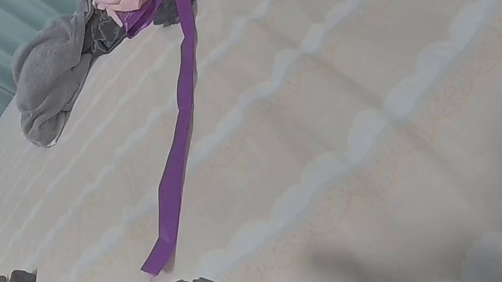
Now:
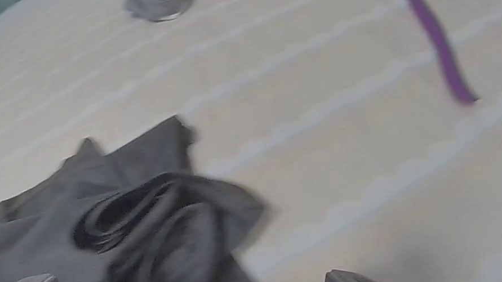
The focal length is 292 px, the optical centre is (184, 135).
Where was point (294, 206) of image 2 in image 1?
out of view
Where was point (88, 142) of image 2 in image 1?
[0, 279]
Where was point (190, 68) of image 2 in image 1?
[45, 209]
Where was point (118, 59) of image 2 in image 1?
[27, 193]
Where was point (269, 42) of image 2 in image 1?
[79, 180]
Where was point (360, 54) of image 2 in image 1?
[113, 197]
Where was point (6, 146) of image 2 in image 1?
out of view
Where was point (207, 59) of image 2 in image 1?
[53, 200]
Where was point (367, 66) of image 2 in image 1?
[112, 213]
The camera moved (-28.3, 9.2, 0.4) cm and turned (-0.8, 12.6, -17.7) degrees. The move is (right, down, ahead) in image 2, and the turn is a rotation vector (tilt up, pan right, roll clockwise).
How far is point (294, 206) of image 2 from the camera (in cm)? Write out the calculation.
In image 1: out of view, so can't triangulate
Estimated depth ≈ 17.5 cm
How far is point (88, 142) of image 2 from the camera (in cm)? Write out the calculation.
In image 1: (0, 279)
Lens distortion: too large to triangulate
Estimated depth ≈ 26.9 cm
